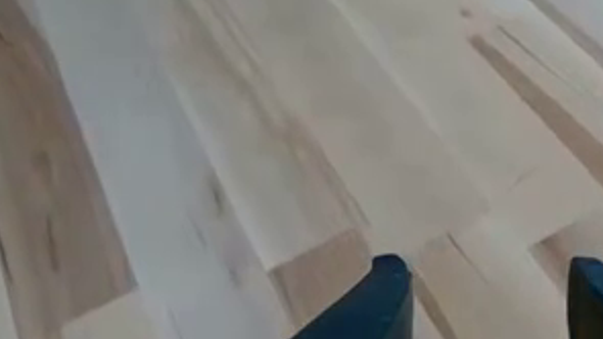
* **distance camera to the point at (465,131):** 28.4 cm
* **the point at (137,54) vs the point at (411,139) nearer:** the point at (411,139)
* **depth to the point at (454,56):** 31.2 cm
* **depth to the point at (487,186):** 26.5 cm
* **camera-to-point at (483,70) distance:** 30.3 cm
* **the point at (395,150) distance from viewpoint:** 28.4 cm
